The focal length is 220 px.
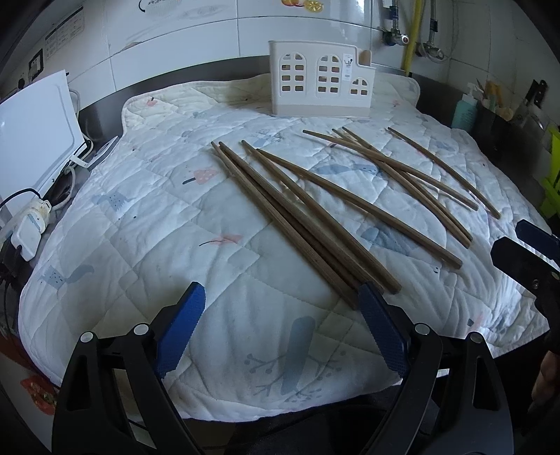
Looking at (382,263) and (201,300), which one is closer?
(201,300)

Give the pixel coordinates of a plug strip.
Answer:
(29, 230)

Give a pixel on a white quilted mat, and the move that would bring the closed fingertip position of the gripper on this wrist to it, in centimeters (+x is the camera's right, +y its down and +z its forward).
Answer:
(147, 224), offset (-12.0, -3.6, 3.4)

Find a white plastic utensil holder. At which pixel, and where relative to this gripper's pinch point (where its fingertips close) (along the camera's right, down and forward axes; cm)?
(320, 84), offset (6.4, -27.4, 17.3)

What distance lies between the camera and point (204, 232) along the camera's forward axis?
15.8cm

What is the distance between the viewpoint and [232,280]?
13.0cm

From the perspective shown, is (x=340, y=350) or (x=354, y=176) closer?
(x=340, y=350)

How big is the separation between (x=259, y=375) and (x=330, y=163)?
0.208 m

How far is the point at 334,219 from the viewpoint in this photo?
0.160m

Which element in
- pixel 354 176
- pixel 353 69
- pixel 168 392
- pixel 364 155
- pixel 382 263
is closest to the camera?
pixel 168 392

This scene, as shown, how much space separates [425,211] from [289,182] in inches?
5.21

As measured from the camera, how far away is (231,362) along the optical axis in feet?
0.312

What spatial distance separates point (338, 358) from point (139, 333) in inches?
3.83

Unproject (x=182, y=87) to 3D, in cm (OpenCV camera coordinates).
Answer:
(-22.2, -30.7, 36.9)

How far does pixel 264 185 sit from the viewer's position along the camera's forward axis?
0.628 feet

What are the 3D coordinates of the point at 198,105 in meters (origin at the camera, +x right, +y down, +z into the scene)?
(-0.188, -0.269, 0.403)

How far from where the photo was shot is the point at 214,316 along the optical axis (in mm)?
113

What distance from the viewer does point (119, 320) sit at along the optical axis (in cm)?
10.3

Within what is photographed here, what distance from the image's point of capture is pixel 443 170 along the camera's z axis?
22.6 cm

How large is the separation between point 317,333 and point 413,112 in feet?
1.936
